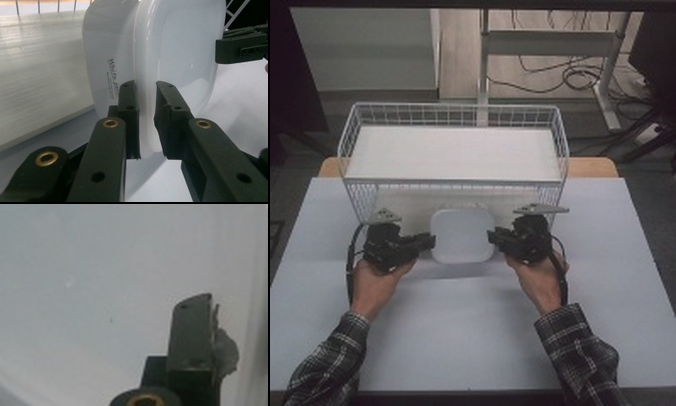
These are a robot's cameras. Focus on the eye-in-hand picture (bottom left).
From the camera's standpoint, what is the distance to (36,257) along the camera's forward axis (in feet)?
0.521

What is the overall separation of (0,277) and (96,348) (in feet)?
0.150

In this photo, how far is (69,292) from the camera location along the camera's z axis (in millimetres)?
155

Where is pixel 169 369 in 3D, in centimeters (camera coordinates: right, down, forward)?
(0.6, 1.1, 7.4)

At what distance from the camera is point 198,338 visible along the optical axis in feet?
0.273

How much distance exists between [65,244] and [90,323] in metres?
0.028

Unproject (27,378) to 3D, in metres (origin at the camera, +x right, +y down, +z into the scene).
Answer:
(-0.040, 0.028, 0.185)

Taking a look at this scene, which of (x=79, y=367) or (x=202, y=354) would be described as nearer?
(x=202, y=354)

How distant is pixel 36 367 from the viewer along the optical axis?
18.2 cm

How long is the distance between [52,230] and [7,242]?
27 mm

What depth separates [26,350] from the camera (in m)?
0.182

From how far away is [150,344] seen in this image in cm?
13.4

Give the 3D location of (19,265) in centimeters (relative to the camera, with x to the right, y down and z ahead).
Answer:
(-3.9, -1.4, 16.6)

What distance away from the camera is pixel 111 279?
137 millimetres

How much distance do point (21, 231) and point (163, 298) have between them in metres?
0.062

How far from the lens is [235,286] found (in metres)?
0.096

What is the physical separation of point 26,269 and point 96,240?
0.139 ft

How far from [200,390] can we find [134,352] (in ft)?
0.229

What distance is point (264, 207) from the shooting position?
0.087 meters
